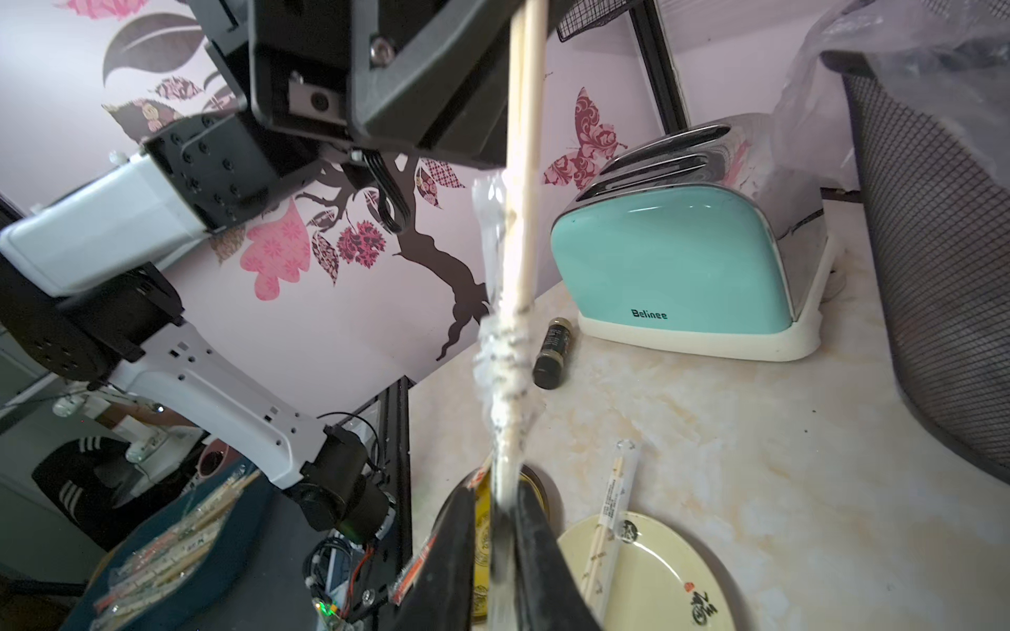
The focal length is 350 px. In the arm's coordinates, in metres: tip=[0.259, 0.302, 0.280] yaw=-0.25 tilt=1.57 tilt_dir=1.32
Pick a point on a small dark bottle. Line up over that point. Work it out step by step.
Small dark bottle: at (551, 353)
Spot straight below the gripper: below the picture
Error right in the picture ≈ -0.023 m
Error up in the picture ≈ 0.367 m
Picture right, in the arm's axes = (cos(yaw), sin(yaw)) = (cos(-0.25), sin(-0.25)) = (0.969, -0.247)
Picture up, in the arm's axes = (-sin(yaw), cos(yaw)) = (0.247, 0.969)
Move = error right · picture right + error up · picture up = -0.023 · (0.969, -0.247) + 0.367 · (0.247, 0.969) = (0.068, 0.361) m
Goal = tip + move = (0.259, 0.302) + (0.068, 0.361) = (0.327, 0.663) m
Distance to move = √(0.068² + 0.361²) = 0.367 m
Already lined up (within 0.02 m)? 0.367 ≥ 0.02, so no
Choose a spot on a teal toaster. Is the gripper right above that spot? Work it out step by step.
Teal toaster: at (682, 261)
Spot straight below the gripper: below the picture
Error right in the picture ≈ 0.149 m
Error up in the picture ≈ 0.274 m
Picture right, in the arm's axes = (cos(yaw), sin(yaw)) = (cos(-0.25), sin(-0.25)) = (0.969, -0.247)
Picture up, in the arm's axes = (-sin(yaw), cos(yaw)) = (0.247, 0.969)
Move = error right · picture right + error up · picture up = 0.149 · (0.969, -0.247) + 0.274 · (0.247, 0.969) = (0.212, 0.229) m
Goal = tip + move = (0.259, 0.302) + (0.212, 0.229) = (0.471, 0.531) m
Distance to move = √(0.212² + 0.229²) = 0.312 m
Lined up (within 0.02 m)? 0.312 ≥ 0.02, so no
